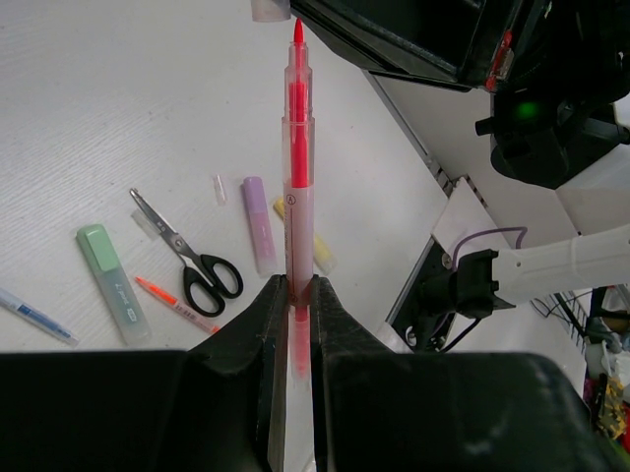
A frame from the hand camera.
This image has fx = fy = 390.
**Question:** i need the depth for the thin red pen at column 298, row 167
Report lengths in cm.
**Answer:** 11.7 centimetres

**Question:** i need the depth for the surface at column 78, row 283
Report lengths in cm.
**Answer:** 34.3 centimetres

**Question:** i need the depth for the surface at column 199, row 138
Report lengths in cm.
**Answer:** 44.9 centimetres

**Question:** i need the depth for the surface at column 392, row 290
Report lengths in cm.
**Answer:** 59.3 centimetres

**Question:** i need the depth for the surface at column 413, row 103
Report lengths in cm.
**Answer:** 74.1 centimetres

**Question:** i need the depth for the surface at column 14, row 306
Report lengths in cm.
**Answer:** 30.8 centimetres

